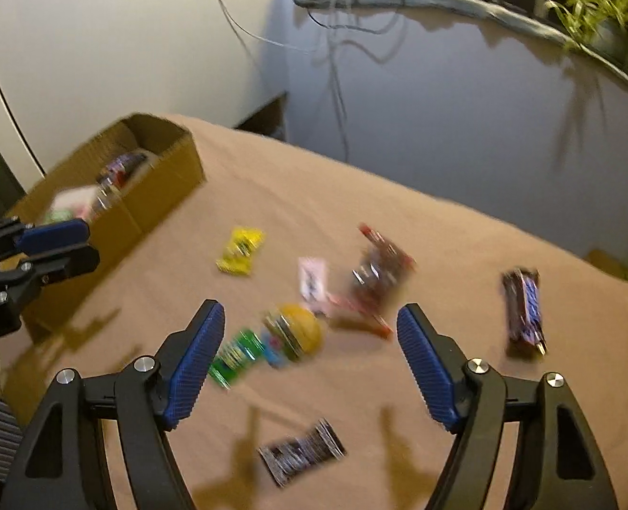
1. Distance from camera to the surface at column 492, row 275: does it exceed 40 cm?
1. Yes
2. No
2. No
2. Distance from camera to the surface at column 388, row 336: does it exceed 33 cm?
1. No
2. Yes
1. No
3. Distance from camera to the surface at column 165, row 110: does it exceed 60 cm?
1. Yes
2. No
2. No
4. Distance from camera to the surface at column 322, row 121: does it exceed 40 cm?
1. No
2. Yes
2. Yes
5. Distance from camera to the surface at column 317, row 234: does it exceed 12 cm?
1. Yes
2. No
1. Yes
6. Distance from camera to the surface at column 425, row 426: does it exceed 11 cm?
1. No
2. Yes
2. Yes
